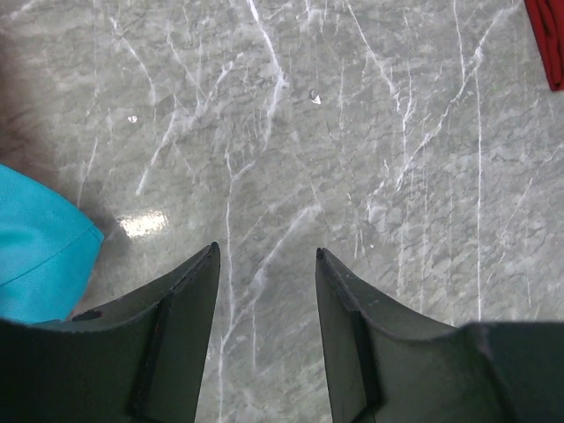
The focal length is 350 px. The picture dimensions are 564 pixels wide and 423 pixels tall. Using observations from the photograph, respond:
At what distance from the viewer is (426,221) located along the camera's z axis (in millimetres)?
375

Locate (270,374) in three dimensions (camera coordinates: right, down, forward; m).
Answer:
(-0.009, 0.147, 0.312)

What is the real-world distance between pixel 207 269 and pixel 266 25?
11.82 inches

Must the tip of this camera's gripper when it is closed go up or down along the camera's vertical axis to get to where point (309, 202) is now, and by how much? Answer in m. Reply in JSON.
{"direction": "up", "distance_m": 0.029}

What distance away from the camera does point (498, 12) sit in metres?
0.437

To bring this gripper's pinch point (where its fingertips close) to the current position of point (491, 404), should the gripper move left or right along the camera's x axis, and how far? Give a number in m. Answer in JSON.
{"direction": "right", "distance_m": 0.025}

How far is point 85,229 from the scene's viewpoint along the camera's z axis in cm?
20.7

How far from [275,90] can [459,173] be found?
0.231 meters

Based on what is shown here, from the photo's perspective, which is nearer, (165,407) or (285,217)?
(165,407)

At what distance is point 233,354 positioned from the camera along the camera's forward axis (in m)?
0.305

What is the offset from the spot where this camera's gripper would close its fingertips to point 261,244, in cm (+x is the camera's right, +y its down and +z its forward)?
(-1.2, 1.1, 17.2)

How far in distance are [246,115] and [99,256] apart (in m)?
0.180

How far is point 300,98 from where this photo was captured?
34.6cm

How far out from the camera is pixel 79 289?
20.4cm

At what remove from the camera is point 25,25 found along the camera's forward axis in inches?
11.08

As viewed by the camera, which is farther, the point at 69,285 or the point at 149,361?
the point at 69,285

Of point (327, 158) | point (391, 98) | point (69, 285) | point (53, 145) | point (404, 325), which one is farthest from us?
point (391, 98)

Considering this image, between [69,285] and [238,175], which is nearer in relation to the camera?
[69,285]

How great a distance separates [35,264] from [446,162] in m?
0.391

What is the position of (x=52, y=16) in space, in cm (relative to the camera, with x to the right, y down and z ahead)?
(-19.2, -16.6, 28.8)

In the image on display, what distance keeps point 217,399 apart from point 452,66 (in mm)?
439

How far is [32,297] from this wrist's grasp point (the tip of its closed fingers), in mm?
138

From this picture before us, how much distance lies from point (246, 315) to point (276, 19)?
11.49 inches

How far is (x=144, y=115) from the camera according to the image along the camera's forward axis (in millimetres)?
301

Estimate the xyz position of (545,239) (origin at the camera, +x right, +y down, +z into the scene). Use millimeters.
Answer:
(330, 32, 424)

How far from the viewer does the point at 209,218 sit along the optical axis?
309 millimetres

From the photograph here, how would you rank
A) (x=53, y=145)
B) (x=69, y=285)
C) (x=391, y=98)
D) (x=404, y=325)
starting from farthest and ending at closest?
(x=391, y=98)
(x=53, y=145)
(x=69, y=285)
(x=404, y=325)
